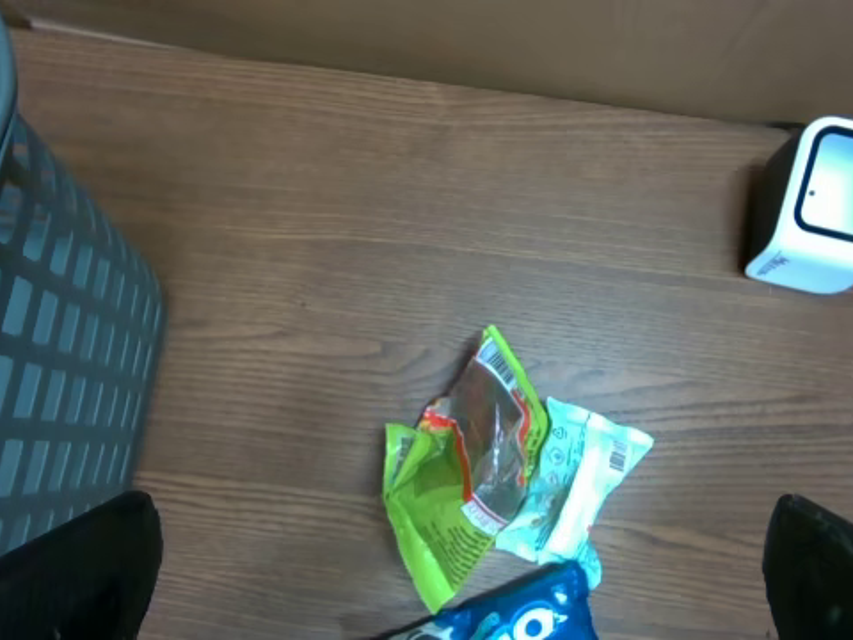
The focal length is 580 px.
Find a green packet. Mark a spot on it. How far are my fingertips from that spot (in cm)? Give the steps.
Where the fingertips would meet: at (450, 526), depth ~ 9.5 cm
Green packet: at (459, 464), depth ~ 40.9 cm
Ahead = object depth - fingertip depth = 40.9 - 9.5 = 31.4 cm
Right of the fingertips ~ 0.3 cm
Down from the fingertips ~ 6.7 cm
Distance = sqrt(ahead**2 + right**2 + down**2) = sqrt(31.4**2 + 0.3**2 + 6.7**2) = 32.1 cm
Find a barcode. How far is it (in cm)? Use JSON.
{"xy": [617, 443], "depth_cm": 44.1}
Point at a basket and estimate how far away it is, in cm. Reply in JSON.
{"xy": [23, 326], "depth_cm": 27.3}
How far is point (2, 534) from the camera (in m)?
0.279
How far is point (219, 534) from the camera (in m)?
0.441
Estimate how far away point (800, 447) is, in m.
0.481
